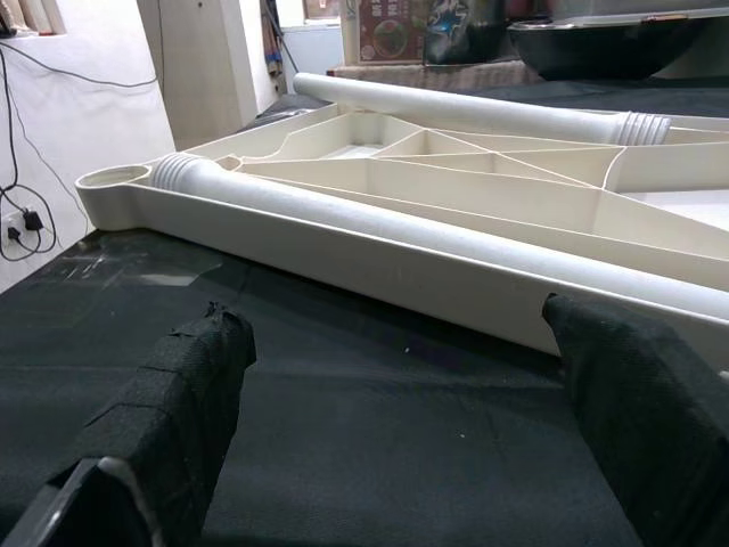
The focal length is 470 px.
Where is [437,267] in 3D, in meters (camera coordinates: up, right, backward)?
(0.003, 0.025, -0.182)

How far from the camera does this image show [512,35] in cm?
85.7

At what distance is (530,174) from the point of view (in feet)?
0.98

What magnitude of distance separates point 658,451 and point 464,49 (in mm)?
1109

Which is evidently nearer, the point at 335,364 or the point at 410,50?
the point at 335,364

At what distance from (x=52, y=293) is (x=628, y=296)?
279mm

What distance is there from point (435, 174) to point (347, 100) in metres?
0.23

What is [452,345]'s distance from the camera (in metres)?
0.20

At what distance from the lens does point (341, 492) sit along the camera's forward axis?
0.14 meters

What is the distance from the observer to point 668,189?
32.4 centimetres

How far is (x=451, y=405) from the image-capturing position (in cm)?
17.0

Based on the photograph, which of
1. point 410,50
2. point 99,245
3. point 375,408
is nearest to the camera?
point 375,408

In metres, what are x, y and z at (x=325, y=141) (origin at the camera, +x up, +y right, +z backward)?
(0.129, -0.048, -0.455)

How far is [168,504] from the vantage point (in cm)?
6.6

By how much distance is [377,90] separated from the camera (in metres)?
0.45

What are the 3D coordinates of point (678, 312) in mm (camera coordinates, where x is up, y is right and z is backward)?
(-12, 93, -142)

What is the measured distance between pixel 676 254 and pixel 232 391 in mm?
168

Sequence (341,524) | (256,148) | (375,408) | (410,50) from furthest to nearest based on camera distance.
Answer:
1. (410,50)
2. (256,148)
3. (375,408)
4. (341,524)

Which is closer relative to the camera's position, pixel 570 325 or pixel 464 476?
pixel 570 325

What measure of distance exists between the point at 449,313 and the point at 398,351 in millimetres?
27

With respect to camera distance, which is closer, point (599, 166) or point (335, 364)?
point (335, 364)

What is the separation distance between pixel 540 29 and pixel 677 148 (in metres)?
0.60

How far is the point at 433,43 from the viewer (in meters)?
1.03
